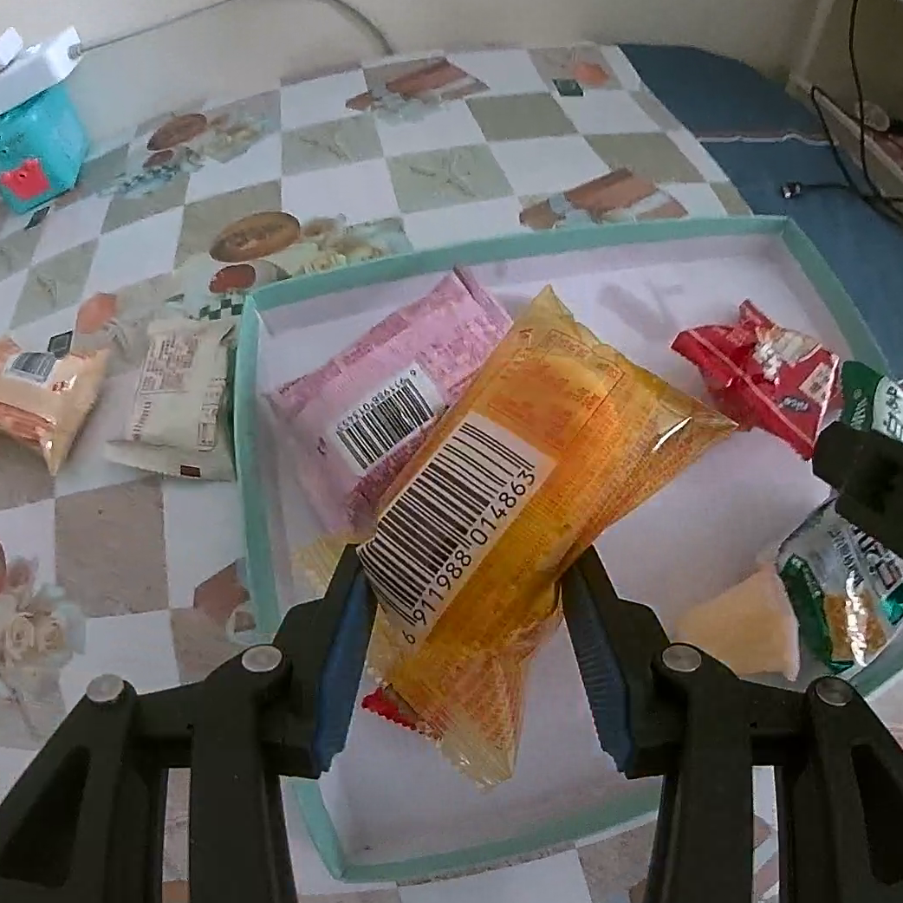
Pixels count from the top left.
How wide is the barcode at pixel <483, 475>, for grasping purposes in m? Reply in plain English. It's about 0.022 meters across.
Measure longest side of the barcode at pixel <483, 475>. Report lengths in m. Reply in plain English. My estimate is 0.044 meters.
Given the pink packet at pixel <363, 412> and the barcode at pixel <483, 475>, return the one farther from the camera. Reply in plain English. My answer is the pink packet.
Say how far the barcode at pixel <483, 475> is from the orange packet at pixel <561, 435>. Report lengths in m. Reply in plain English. They're about 0.019 meters apart.
